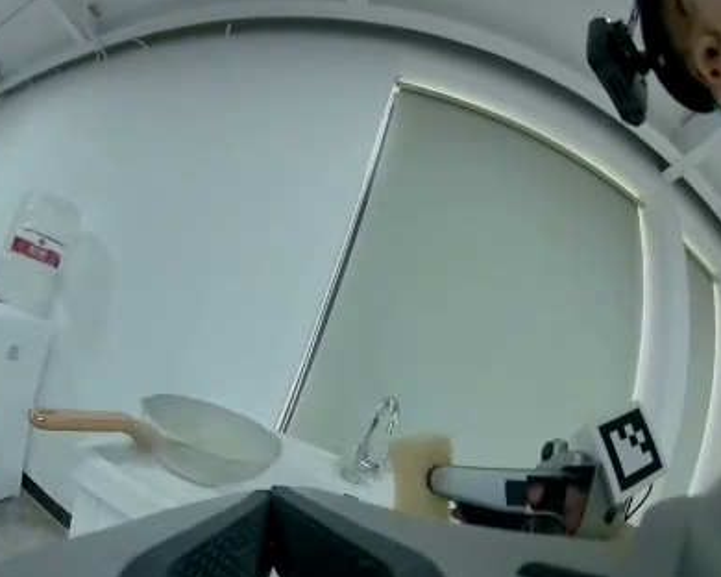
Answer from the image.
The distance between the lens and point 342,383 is 92.2 cm.
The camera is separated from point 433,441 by 22.8 cm.
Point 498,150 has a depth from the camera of 137.6 cm.
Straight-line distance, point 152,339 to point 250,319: 35.9 cm.
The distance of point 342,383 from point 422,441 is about 72.5 cm.
